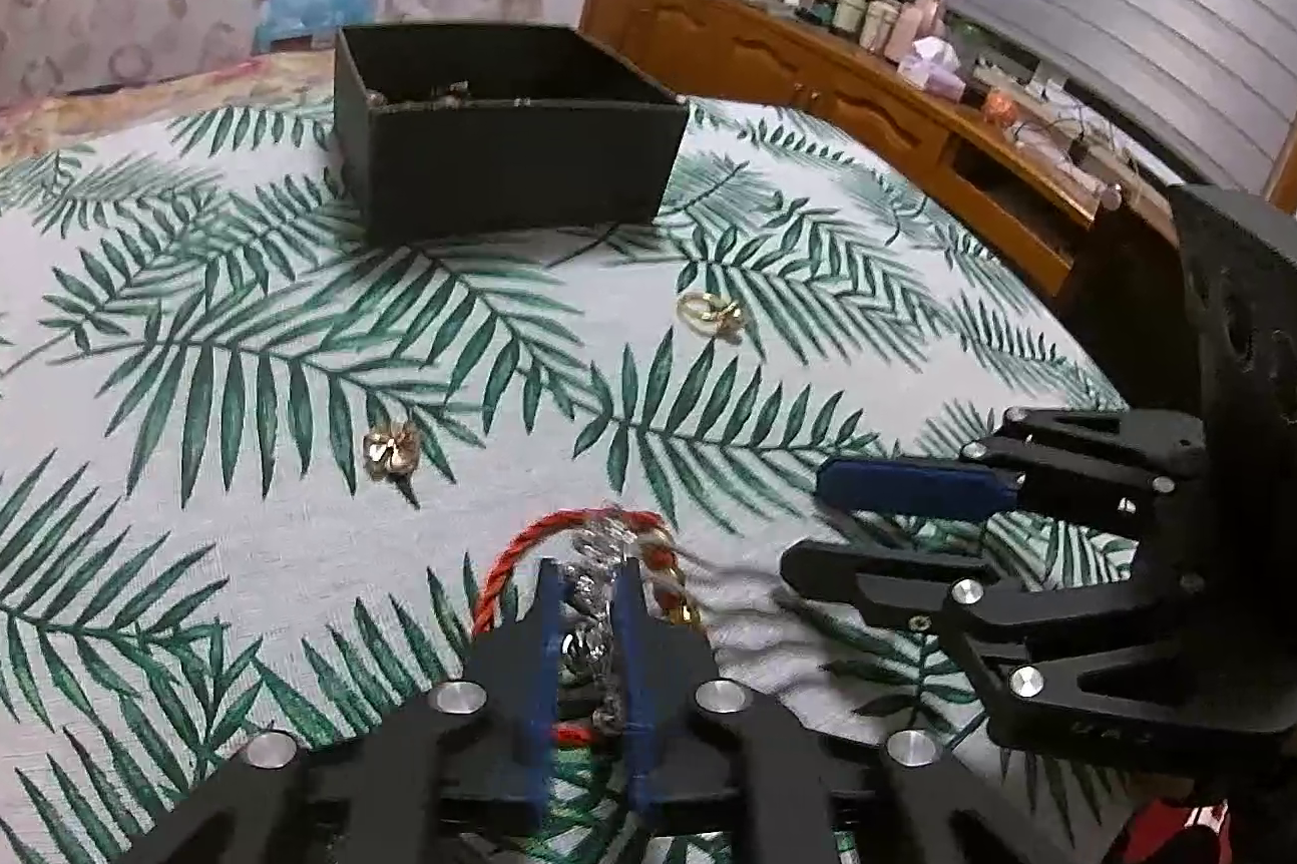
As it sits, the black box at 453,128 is 57 mm tall.
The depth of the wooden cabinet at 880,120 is 1140 mm.
